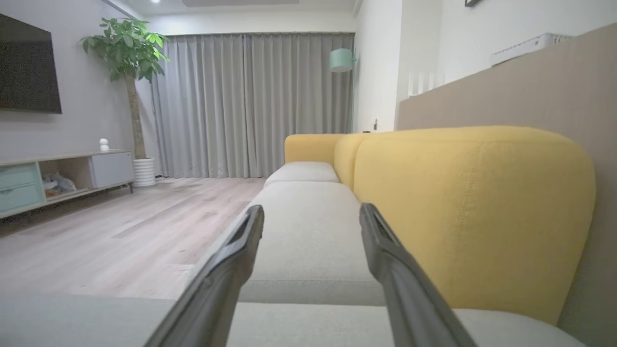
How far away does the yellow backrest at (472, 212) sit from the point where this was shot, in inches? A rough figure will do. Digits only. 18
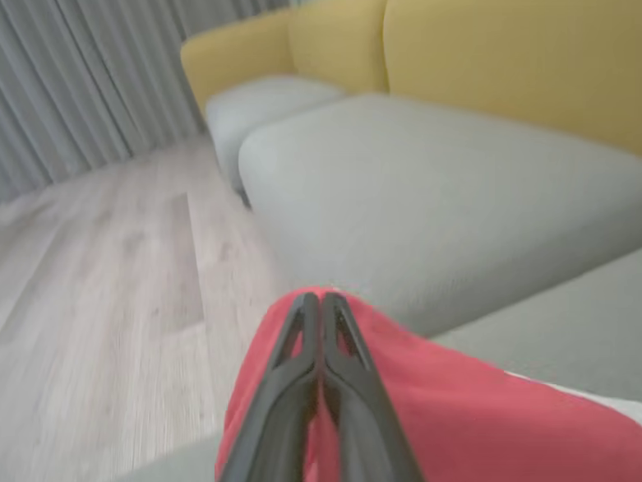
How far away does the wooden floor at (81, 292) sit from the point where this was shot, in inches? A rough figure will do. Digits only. 57
